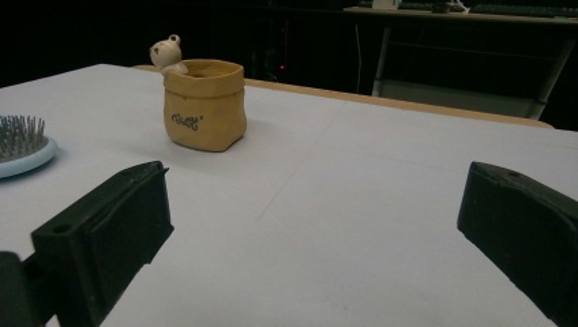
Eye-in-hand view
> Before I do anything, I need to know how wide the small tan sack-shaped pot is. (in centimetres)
~7.6 cm
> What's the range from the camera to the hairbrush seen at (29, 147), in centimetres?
~26.3 cm
